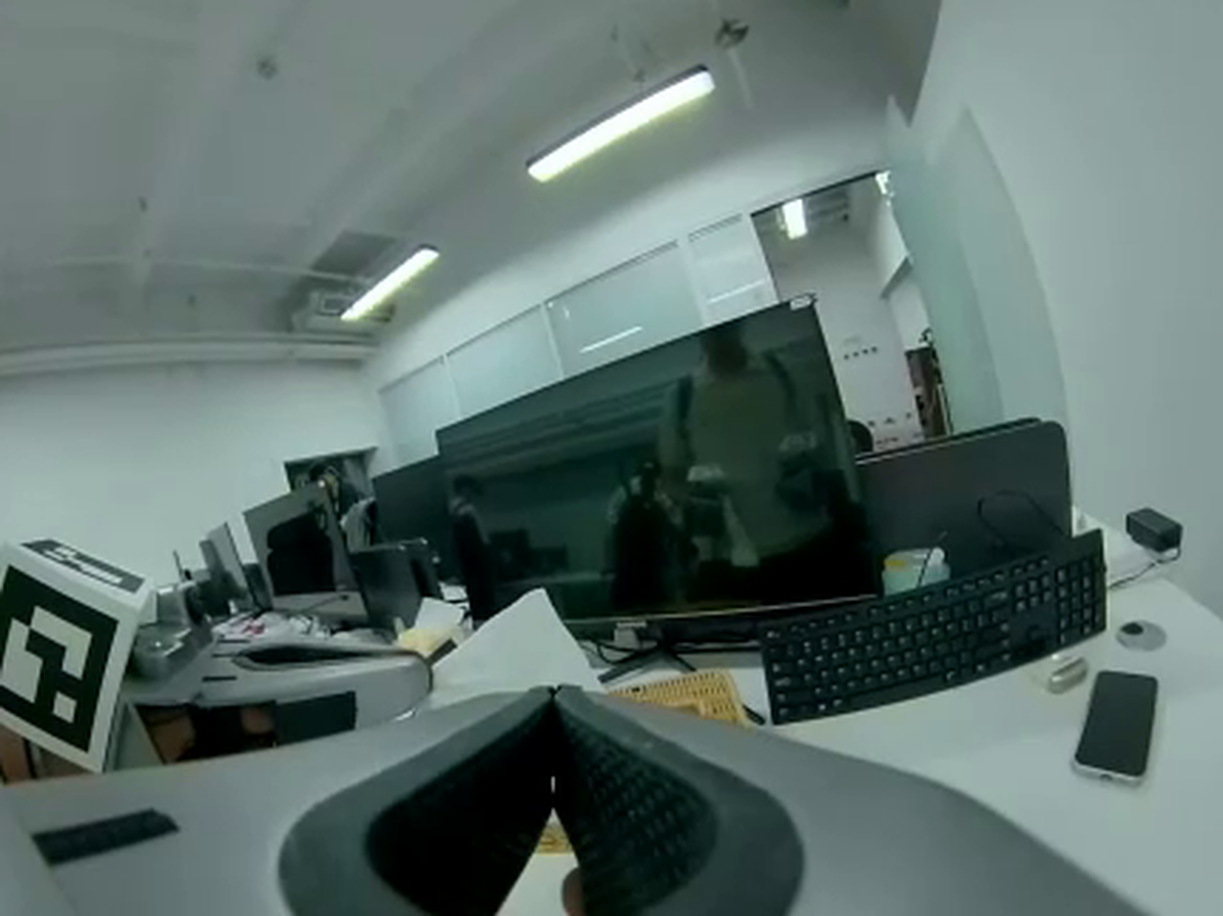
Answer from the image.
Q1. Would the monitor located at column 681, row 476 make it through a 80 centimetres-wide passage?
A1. yes

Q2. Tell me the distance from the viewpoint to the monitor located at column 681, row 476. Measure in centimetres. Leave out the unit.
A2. 52.2

